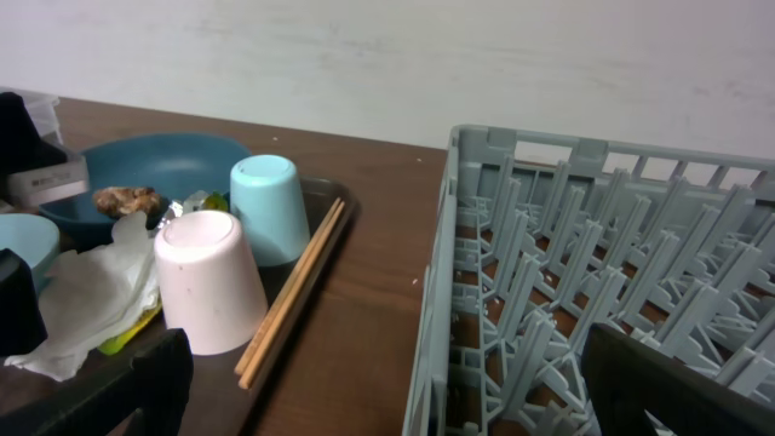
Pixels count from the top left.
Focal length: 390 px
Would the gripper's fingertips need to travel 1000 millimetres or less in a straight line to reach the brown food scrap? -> yes
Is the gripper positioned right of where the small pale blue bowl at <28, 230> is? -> yes
